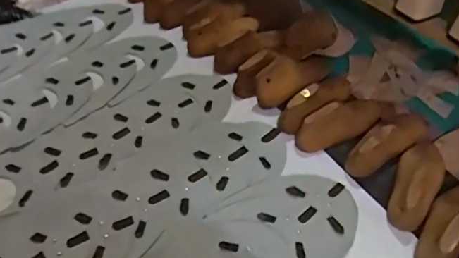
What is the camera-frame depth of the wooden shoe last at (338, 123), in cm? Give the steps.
Opposite edges: (295, 144), (393, 105)
Real size across the view ≈ 14.4 cm
Size in the image = sqrt((393 - 295)^2 + (144 - 105)^2) = 105 px
Focal length ≈ 450 px
Depth = focal length * real size / size in the image = 450 * 14.4 / 105 = 61.7 cm
